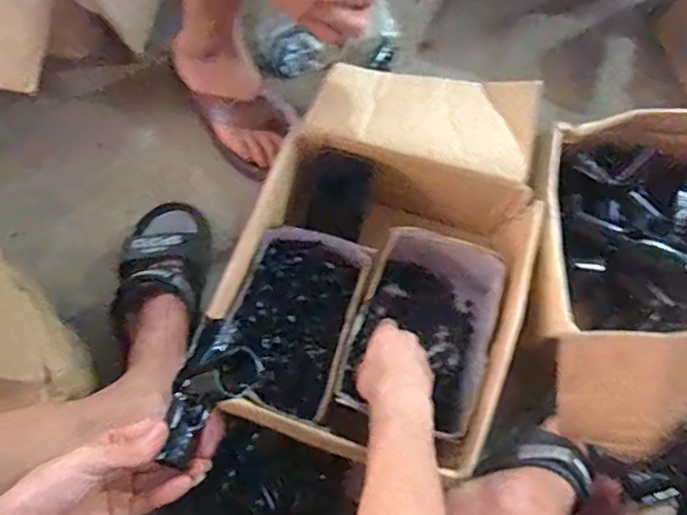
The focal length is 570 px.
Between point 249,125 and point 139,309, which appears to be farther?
point 249,125

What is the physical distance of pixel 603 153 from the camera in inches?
28.28

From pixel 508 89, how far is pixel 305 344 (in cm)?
39.5

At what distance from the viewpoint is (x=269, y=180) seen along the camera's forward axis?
2.128 ft

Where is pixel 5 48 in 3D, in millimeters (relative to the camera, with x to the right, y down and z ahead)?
(-438, -271, 736)

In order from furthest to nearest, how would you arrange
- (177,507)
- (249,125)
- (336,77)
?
1. (249,125)
2. (336,77)
3. (177,507)

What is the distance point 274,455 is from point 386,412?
0.181 meters

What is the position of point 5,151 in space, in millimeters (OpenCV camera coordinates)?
(-489, -153, 822)

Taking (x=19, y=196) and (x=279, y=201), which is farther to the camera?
(x=19, y=196)

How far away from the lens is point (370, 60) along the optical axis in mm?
864

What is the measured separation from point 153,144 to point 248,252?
32.2 cm

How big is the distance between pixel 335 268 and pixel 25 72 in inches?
19.16

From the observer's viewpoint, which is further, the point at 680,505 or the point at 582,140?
the point at 582,140

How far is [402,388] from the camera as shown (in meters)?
0.534

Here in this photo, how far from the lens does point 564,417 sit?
22.87 inches

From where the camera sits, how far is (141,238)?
0.701 meters

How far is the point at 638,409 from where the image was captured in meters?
0.544

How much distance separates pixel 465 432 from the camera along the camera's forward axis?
0.574 meters

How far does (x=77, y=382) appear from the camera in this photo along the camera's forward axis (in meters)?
0.596

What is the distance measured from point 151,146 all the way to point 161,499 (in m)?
0.553

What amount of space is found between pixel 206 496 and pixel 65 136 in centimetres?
55.3

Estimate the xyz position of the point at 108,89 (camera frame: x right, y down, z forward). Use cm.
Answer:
(-34.5, -24.6, 83.2)

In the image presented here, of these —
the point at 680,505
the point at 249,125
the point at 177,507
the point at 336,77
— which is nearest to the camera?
the point at 680,505
